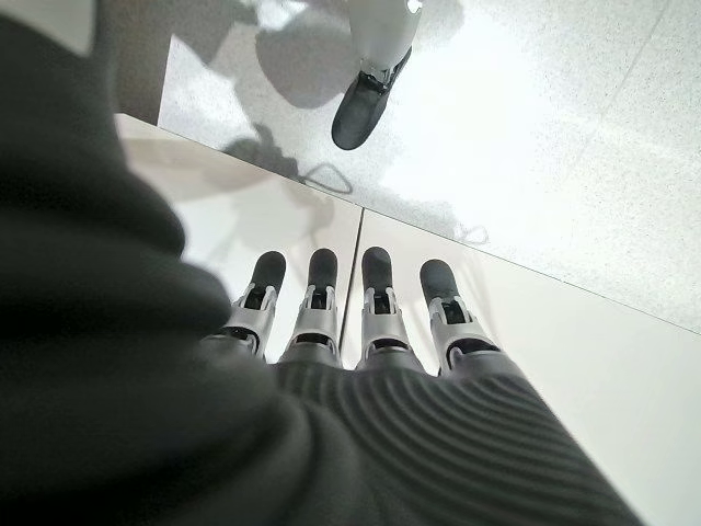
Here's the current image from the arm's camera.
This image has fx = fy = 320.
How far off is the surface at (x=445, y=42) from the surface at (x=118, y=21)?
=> Approximately 53.2 cm.
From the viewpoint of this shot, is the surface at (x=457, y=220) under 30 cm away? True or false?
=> false
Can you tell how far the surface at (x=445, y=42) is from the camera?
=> That's 50.0 cm.
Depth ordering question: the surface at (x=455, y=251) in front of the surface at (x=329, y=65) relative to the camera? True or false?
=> true
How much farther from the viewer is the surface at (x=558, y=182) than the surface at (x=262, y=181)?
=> by 12.0 cm
